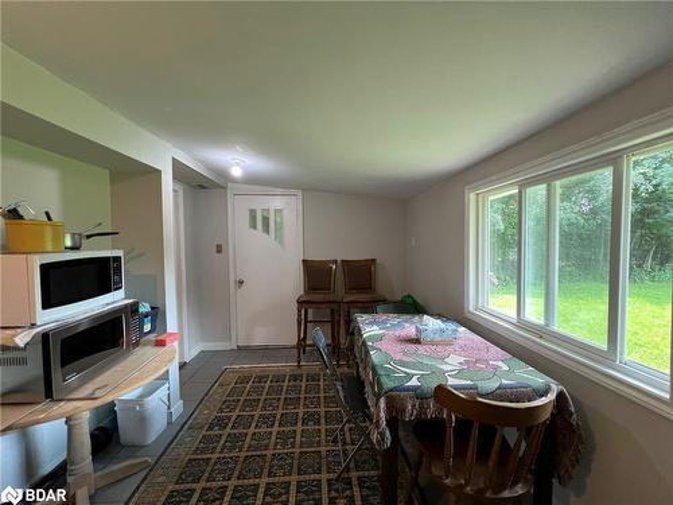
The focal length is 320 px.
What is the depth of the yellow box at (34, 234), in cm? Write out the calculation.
Opposite edges: (4, 236), (64, 236)
Real size ~ 27.3 cm
Size in pixels = 64 - 4 = 60 px
Depth = focal length * real size / size in pixels = 320 * 27.3 / 60 = 145.6 cm
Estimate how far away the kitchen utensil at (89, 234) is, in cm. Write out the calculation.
Opposite edges: (64, 248), (119, 231)
Real size ~ 32.0 cm
Size in pixels = sqrt((119 - 64)**2 + (248 - 231)**2) = 58 px
Depth = focal length * real size / size in pixels = 320 * 32.0 / 58 = 176.6 cm
